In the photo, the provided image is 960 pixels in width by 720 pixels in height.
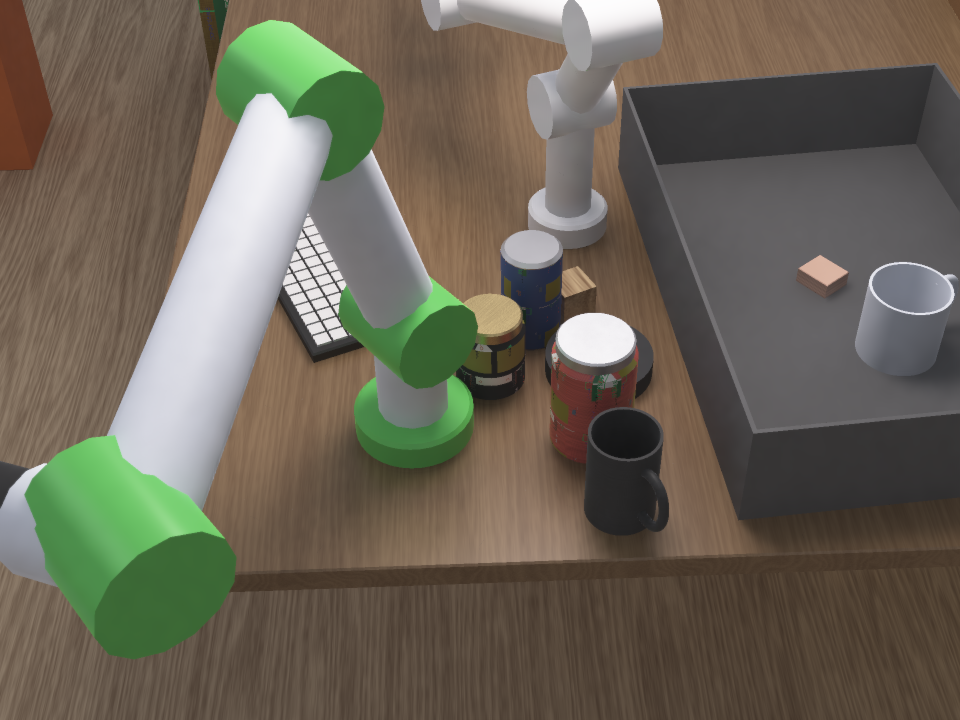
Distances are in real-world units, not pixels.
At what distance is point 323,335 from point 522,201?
35.1 centimetres

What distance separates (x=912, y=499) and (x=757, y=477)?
6.72 inches

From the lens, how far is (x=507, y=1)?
4.783 ft

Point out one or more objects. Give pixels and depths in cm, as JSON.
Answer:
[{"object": "block", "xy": [577, 294], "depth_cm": 149.1}]

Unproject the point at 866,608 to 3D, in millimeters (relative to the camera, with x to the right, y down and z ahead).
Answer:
(574, 369, 1996)

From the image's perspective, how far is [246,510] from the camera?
4.325 feet

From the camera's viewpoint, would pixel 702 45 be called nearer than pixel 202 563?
No

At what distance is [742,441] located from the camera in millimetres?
1257

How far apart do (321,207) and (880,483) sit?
595mm

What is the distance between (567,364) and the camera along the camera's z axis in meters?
1.28

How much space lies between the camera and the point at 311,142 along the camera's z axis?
1.01 metres

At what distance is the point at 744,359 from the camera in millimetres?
1462

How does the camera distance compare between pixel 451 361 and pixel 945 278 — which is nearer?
pixel 451 361

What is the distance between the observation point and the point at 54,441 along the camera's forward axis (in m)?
2.28

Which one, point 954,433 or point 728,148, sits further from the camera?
point 728,148

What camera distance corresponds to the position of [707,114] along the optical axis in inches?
66.64

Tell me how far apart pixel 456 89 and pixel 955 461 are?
91.2 centimetres

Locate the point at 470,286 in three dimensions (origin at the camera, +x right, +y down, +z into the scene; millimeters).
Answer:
(-11, -86, 1566)
